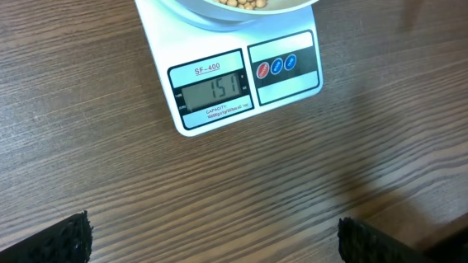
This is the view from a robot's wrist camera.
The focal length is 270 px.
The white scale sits 23.6 cm from the camera.
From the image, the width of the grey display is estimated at 2.0 cm.
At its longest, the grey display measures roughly 5.0 cm.
